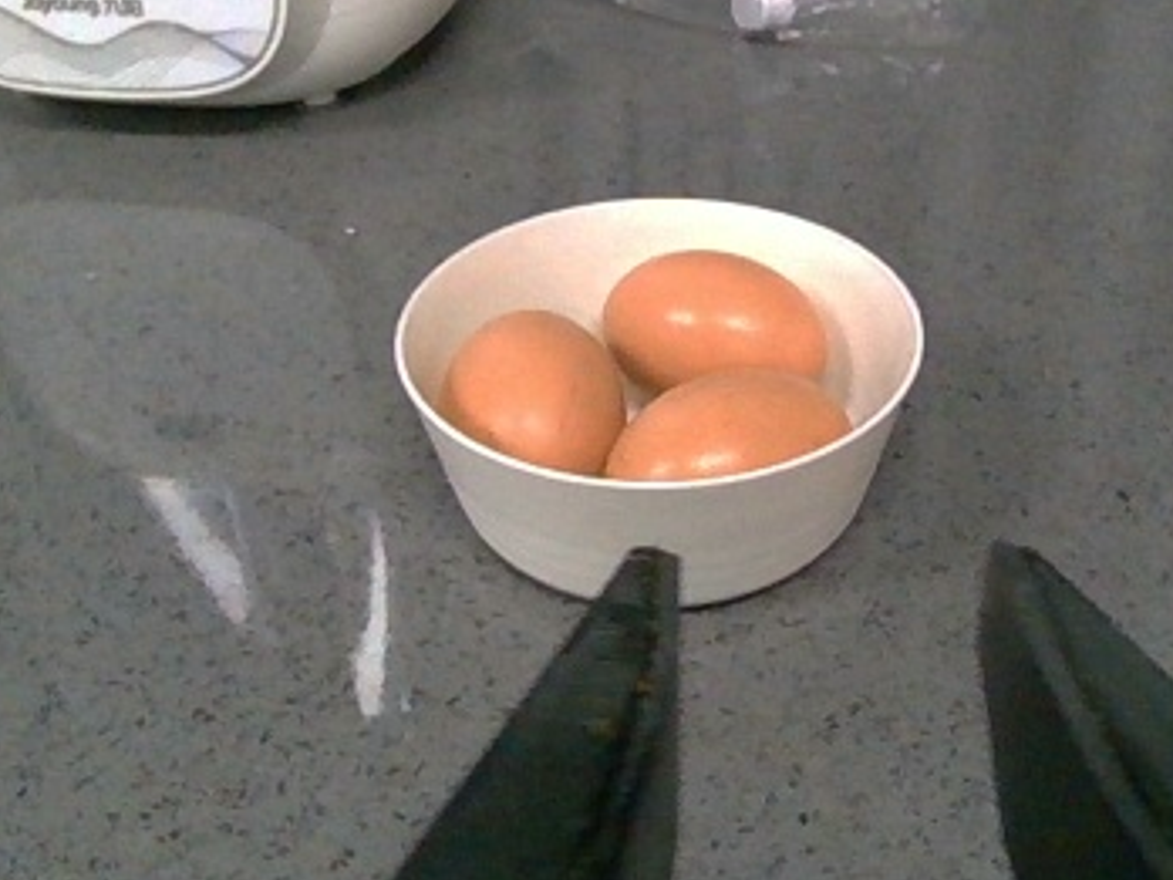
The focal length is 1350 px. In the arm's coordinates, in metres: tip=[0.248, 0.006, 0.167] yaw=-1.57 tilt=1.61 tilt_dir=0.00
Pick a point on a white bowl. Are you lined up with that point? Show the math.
White bowl: at (662, 487)
Spot straight below the gripper: below the picture
Offset right in the picture ~ -0.016 m
Offset up in the picture ~ 0.130 m
Picture right, in the arm's axes = (cos(yaw), sin(yaw)) = (cos(-1.57), sin(-1.57)) = (0.001, -1.000)
Picture up, in the arm's axes = (-sin(yaw), cos(yaw)) = (1.000, 0.001)
Move = offset right * picture right + offset up * picture up = -0.016 * (0.001, -1.000) + 0.130 * (1.000, 0.001) = (0.130, 0.016) m
New position = tip + move = (0.248, 0.006) + (0.130, 0.016) = (0.378, 0.022) m
Distance to move = sqrt(0.130**2 + 0.016**2) = 0.131 m
Lined up (within 0.02 m)? 0.131 >= 0.02, so no
